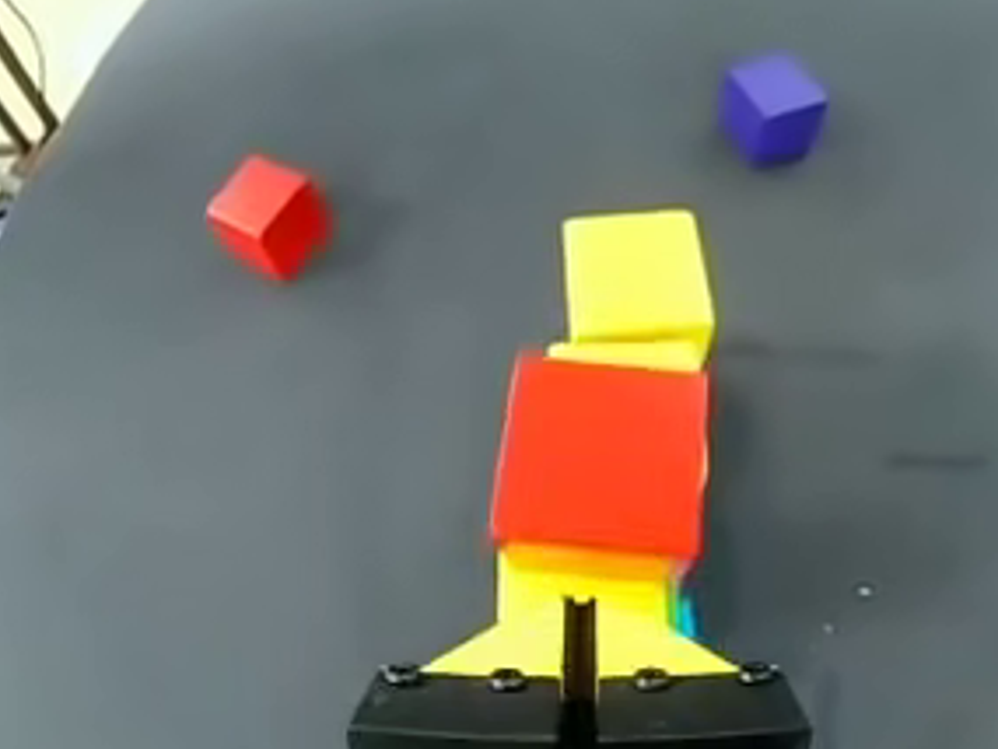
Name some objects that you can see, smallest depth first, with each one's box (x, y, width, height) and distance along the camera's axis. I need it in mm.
- red cube: [490, 354, 221, 210]; 108 mm
- yellow cube: [497, 550, 175, 73]; 111 mm
- yellow cube: [546, 340, 158, 31]; 149 mm
- yellow cube: [564, 210, 150, 150]; 156 mm
- red cube: [207, 154, 122, 126]; 240 mm
- purple cube: [721, 52, 105, 116]; 265 mm

